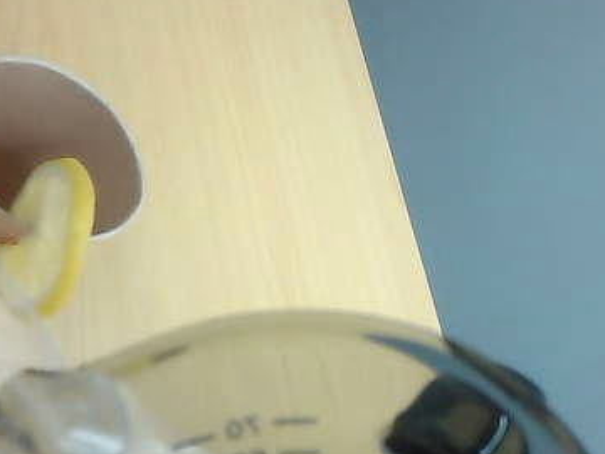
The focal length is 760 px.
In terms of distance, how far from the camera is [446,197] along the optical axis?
1.965 m

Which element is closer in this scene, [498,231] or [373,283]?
[373,283]

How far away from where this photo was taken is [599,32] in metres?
1.745

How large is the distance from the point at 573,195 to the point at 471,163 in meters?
0.302

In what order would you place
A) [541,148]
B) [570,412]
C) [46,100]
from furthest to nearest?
[541,148], [570,412], [46,100]

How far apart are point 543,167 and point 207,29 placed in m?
1.368

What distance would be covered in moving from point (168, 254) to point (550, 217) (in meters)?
1.460

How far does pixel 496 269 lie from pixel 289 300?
140.7cm

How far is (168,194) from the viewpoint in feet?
1.533

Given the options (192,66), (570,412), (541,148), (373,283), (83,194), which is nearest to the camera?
(83,194)

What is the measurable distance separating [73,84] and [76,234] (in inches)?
3.51

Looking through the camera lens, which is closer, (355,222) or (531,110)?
(355,222)

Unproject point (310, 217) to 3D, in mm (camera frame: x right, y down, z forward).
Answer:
(6, -7, 568)

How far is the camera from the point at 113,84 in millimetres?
474

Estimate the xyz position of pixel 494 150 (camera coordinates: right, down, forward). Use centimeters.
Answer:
(48.2, -19.3, 188.6)

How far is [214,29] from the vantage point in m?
0.580

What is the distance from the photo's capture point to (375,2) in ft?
7.497

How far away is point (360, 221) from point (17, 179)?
325 millimetres

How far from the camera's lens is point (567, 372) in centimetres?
166.4

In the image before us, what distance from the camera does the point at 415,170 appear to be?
2051mm

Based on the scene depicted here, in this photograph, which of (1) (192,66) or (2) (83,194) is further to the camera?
(1) (192,66)

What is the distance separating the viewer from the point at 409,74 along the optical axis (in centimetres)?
213.4

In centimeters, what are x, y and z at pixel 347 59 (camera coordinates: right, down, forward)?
(4.2, -15.7, 72.7)
